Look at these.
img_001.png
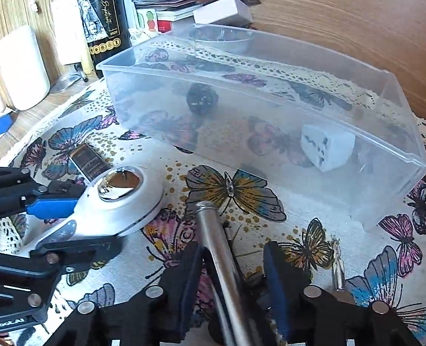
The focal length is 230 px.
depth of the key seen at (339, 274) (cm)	12.0
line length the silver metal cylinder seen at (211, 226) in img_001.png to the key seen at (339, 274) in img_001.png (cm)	8.9
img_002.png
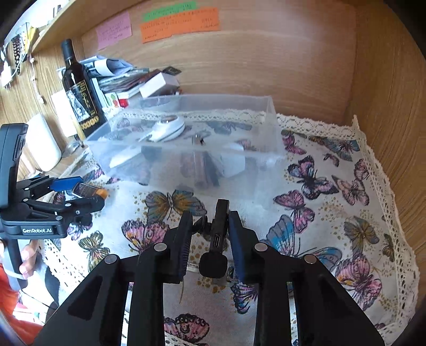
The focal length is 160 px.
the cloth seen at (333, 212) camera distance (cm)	15.2
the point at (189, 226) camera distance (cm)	10.0
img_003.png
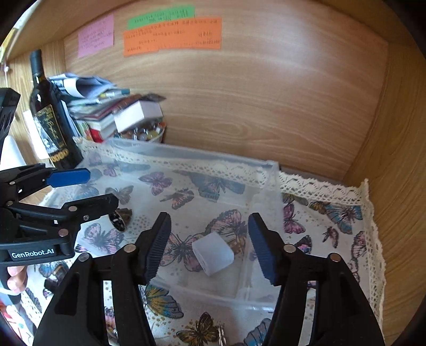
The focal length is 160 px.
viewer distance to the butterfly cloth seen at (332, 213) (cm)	21.4
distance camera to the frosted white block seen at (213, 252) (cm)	14.6
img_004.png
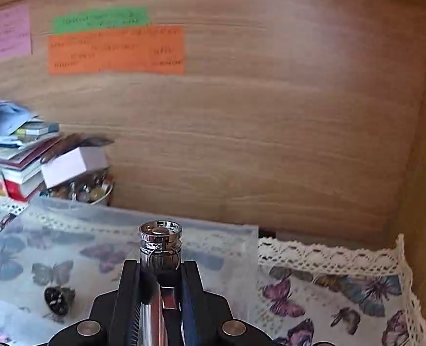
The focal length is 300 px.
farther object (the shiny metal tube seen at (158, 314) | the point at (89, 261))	point at (89, 261)
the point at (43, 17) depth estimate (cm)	34.0
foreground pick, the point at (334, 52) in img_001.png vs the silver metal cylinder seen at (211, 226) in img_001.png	silver metal cylinder seen at (211, 226) in img_001.png
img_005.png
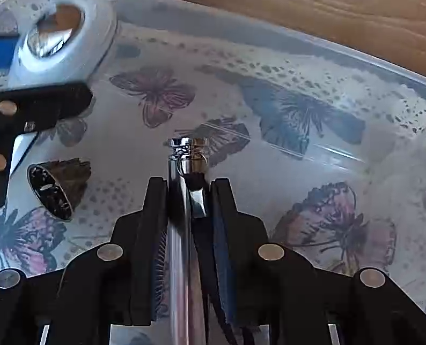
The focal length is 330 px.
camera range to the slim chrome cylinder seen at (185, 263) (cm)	11.5
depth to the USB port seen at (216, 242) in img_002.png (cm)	10.8
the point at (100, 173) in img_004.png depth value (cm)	41.4
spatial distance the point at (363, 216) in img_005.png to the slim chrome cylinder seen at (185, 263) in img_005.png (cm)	11.2
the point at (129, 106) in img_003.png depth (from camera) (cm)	25.1
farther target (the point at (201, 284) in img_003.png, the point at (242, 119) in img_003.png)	point at (242, 119) in img_003.png
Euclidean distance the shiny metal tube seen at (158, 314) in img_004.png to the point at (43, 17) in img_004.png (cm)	42.7
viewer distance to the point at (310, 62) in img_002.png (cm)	24.0
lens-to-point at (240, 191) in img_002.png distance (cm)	17.5
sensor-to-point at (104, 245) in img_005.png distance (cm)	8.3
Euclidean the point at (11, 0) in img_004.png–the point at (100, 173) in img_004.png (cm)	29.8
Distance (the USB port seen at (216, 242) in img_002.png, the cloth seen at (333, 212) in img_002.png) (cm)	14.9
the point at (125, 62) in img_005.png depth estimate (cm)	22.0
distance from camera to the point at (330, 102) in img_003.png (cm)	20.8
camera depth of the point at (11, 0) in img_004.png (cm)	30.5
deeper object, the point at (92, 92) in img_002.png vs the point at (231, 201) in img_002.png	point at (92, 92) in img_002.png
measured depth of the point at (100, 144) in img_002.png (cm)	17.4
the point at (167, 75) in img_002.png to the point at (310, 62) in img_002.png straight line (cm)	32.5
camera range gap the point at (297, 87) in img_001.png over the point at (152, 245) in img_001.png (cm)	13.2
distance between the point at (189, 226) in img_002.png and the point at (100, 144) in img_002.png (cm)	16.3
